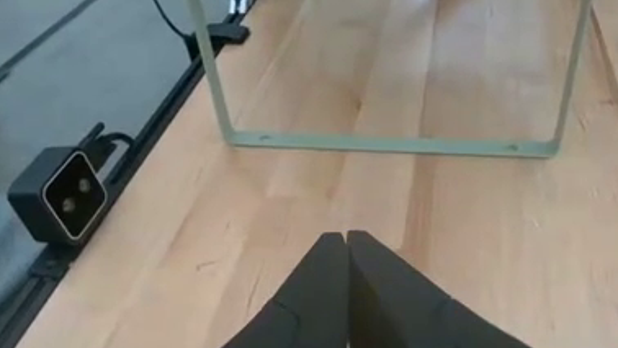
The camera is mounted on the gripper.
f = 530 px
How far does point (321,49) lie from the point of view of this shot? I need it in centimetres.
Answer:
In this image, the depth of point (321,49) is roughly 49.4 centimetres.
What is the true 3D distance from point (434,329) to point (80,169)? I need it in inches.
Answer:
A straight line from point (434,329) to point (80,169) would be 12.1 inches long.
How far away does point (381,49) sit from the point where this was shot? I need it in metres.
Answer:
The estimated depth of point (381,49) from the camera is 0.480 metres.
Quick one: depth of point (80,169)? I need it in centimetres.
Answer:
From the lens, point (80,169) is about 32.8 centimetres away.
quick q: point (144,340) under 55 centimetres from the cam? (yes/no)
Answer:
Yes.
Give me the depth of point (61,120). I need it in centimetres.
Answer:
The estimated depth of point (61,120) from the camera is 211.4 centimetres.
